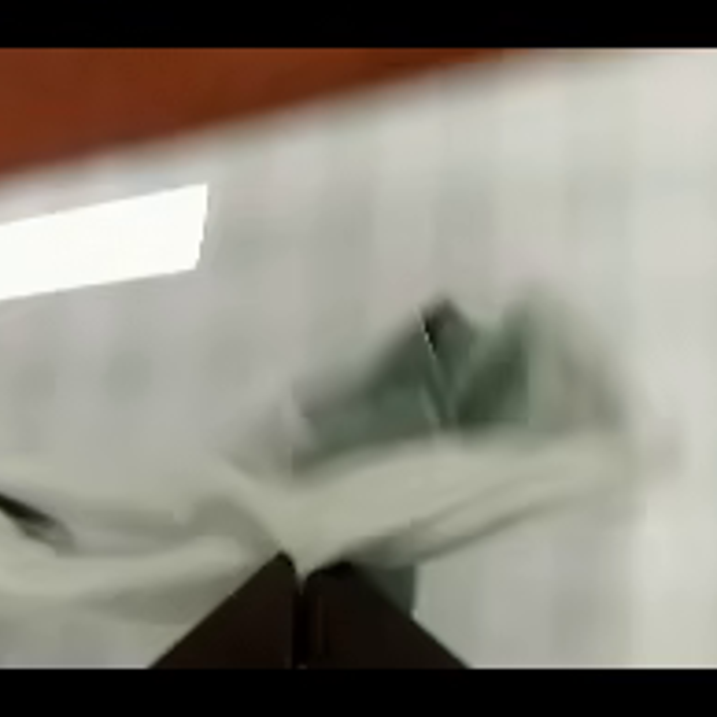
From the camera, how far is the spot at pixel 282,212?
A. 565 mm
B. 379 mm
A. 565 mm

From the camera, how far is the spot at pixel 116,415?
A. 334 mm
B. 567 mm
B. 567 mm

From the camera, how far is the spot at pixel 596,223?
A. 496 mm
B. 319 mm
A. 496 mm

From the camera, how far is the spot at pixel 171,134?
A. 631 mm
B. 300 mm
A. 631 mm

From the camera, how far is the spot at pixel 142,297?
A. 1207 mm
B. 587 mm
B. 587 mm

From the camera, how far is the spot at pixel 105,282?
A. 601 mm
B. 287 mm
A. 601 mm

